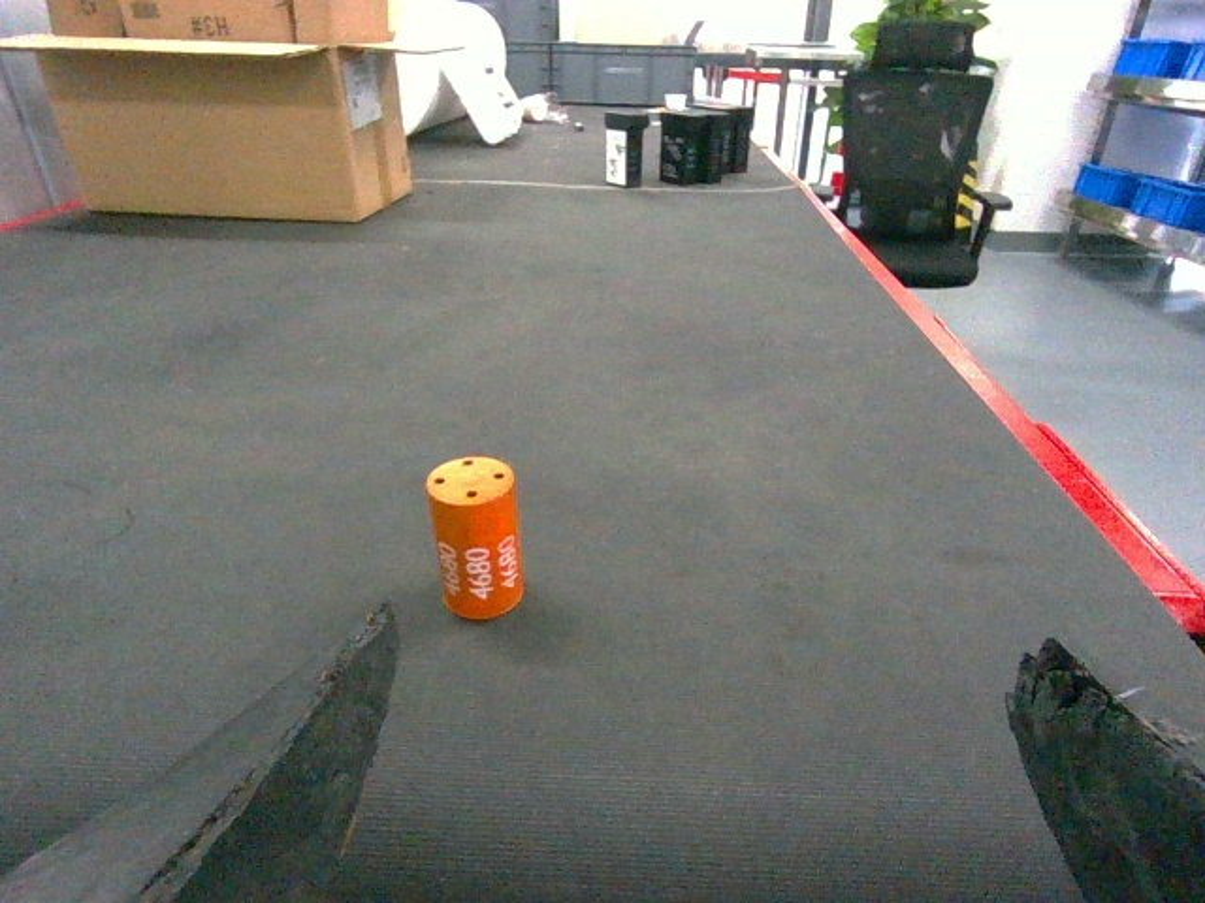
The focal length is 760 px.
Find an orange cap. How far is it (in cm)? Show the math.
Pixel: (471, 490)
Edges: (467, 457), (485, 618)
Span in the image = sqrt((485 - 467)^2 + (618 - 457)^2) = 162 px
Physical span: about 8.9 cm
Distance = focal length * physical span / span in the image = 760 * 8.9 / 162 = 41.8 cm
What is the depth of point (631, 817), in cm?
32.8
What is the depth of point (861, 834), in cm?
32.5
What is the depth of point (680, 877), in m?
0.309
